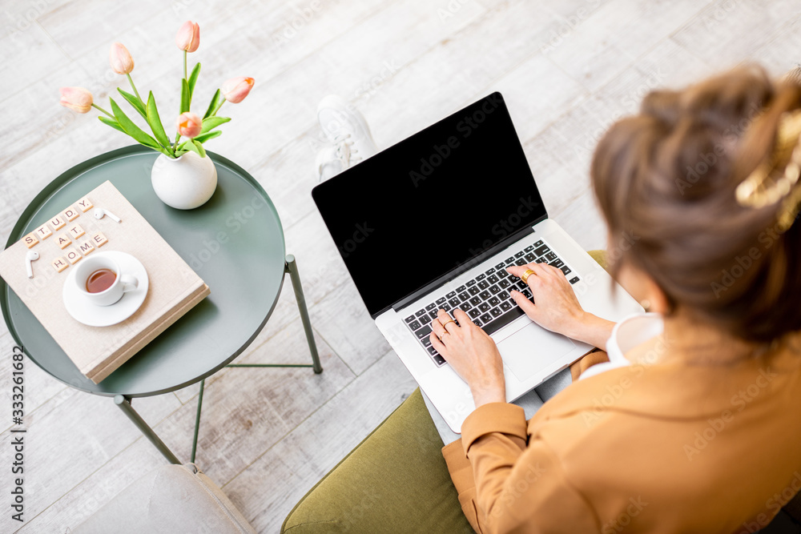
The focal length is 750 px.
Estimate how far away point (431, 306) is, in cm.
128.4
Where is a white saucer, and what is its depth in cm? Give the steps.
Location: (115, 308)
Edges: (70, 315), (146, 275)
Apparent size = √((146 - 70)² + (315 - 275)²) = 86 px
True size ≈ 13.9 cm
Depth = focal length × true size / apparent size = 750 × 13.9 / 86 = 121.2 cm
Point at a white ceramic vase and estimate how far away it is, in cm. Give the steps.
Location: (184, 180)
Edges: (150, 179), (216, 181)
Apparent size = √((216 - 150)² + (181 - 179)²) = 66 px
True size ≈ 11.4 cm
Depth = focal length × true size / apparent size = 750 × 11.4 / 66 = 129.5 cm
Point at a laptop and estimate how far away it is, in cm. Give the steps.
Location: (458, 250)
Edges: (391, 147), (545, 378)
Apparent size = √((545 - 391)² + (378 - 147)²) = 278 px
True size ≈ 46.7 cm
Depth = focal length × true size / apparent size = 750 × 46.7 / 278 = 126.0 cm
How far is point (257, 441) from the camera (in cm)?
159.9
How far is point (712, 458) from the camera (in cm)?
84.8
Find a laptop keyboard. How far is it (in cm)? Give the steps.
Location: (487, 295)
Edges: (415, 335), (557, 257)
Apparent size = √((557 - 415)² + (335 - 257)²) = 162 px
True size ≈ 27.9 cm
Depth = focal length × true size / apparent size = 750 × 27.9 / 162 = 129.2 cm
